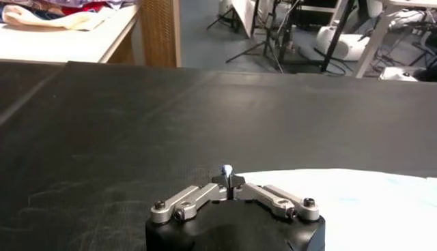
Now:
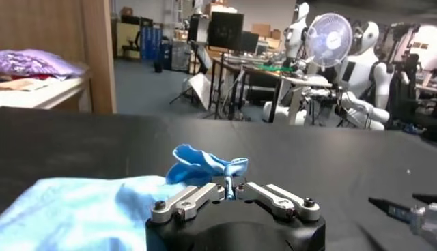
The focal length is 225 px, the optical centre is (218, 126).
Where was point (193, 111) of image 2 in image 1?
[234, 39]
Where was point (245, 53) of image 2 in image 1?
out of view
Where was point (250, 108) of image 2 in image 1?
[299, 33]
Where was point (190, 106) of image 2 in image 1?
[230, 33]
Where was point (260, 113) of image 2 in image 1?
[311, 41]
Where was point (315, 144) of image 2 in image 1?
out of view
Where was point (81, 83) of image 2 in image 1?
[136, 12]
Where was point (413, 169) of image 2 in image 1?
out of view
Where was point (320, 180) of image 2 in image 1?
out of view
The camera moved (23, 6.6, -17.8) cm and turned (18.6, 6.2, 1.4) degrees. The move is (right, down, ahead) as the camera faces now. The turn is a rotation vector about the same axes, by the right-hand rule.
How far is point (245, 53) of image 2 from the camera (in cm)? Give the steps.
Same point in image 1: out of view, so can't triangulate
Estimated depth ≈ 403.0 cm
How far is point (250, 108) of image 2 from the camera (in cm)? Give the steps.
Same point in image 1: (299, 33)
Lens distortion: small
Without the rotation = (299, 33) rotated by (-18.6, -6.2, -1.4) degrees = (266, 111)
Disparity in x = 266 - 250 = 16 px
Pixels from centre = 266 - 218 = 48 px
Depth = (focal length × move right - pixels from centre × move ahead) / disparity = (225 × 23 - 48 × (-17.8)) / 16 = (5175 - (-854.4)) / 16 = 6029.4 / 16 = 376.8 cm
